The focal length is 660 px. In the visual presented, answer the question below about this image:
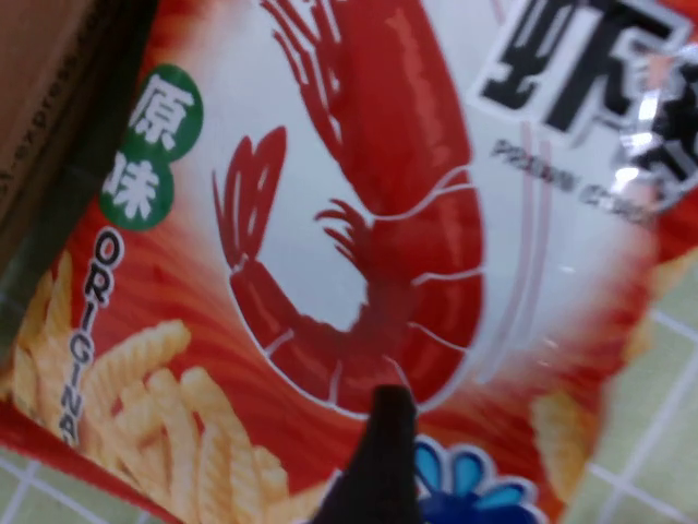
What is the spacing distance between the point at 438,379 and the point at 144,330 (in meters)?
0.064

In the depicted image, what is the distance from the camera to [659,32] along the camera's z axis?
11.7cm

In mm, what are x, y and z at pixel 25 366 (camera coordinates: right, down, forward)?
(-81, 24, 168)

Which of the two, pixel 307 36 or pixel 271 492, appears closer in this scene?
pixel 307 36

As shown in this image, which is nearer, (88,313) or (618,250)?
(618,250)

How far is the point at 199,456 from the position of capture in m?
0.149

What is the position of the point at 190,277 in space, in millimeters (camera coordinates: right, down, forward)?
(-33, 1, 138)

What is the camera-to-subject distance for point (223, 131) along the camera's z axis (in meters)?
0.129

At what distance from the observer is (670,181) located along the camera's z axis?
12.0 centimetres

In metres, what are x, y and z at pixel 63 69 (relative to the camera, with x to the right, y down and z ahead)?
(-0.075, -0.054, 0.177)

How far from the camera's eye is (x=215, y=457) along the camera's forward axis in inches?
5.81

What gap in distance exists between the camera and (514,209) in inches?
4.83

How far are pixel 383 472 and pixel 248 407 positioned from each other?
65mm

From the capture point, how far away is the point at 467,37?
0.120 meters

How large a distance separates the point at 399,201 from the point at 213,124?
0.039m

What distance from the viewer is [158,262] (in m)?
0.139

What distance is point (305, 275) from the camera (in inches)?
5.19

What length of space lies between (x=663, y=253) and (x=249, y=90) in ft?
0.274

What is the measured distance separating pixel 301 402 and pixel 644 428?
0.360ft
